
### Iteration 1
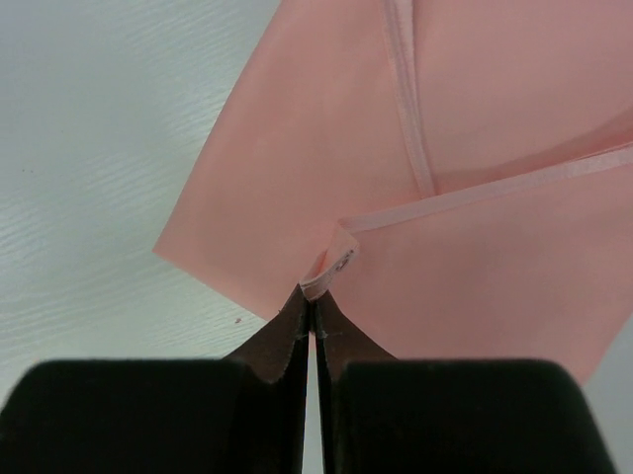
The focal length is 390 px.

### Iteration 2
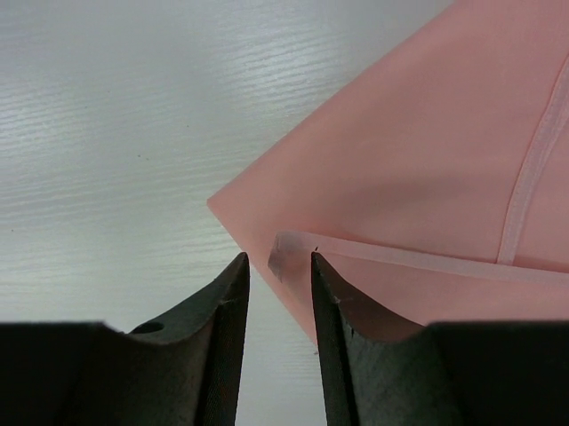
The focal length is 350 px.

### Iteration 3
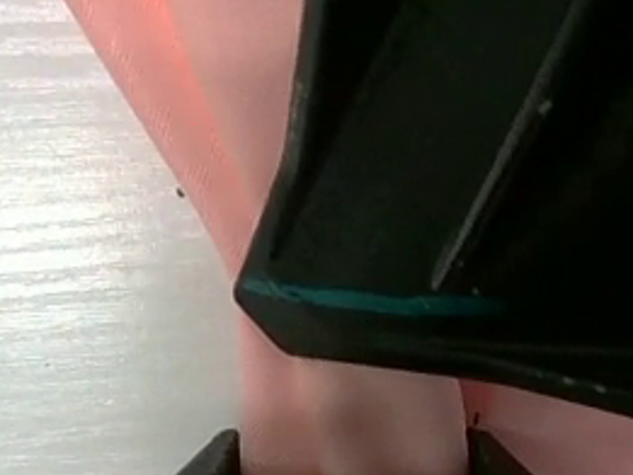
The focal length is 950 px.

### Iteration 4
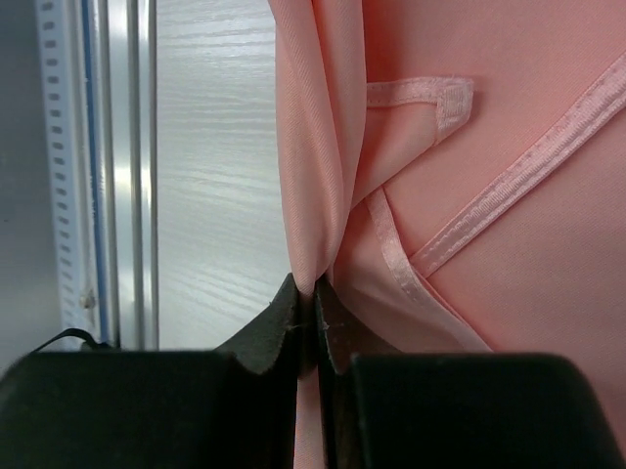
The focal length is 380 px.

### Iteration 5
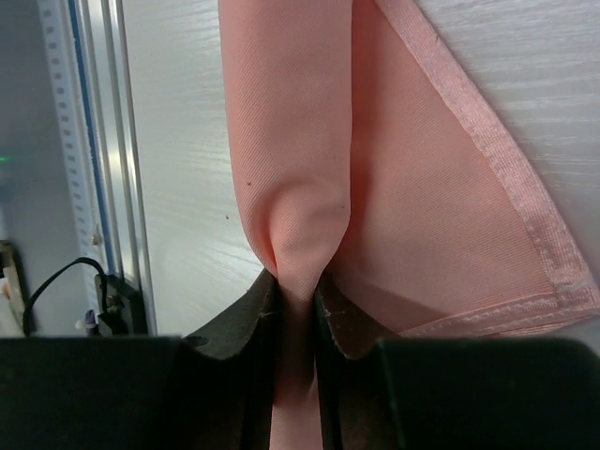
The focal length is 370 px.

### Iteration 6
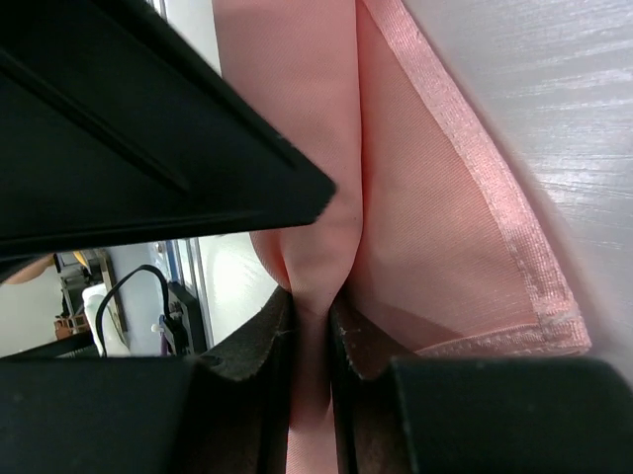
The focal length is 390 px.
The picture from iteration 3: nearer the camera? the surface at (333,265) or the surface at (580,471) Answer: the surface at (333,265)
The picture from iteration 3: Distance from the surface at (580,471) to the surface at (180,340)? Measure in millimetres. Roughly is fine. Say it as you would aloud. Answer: sixty-eight millimetres
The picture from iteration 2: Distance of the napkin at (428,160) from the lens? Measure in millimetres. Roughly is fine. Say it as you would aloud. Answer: one hundred sixty-six millimetres
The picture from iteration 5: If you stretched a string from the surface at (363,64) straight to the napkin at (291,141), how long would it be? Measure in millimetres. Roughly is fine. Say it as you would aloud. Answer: thirty-five millimetres
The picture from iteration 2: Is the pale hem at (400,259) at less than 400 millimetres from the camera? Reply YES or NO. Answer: YES
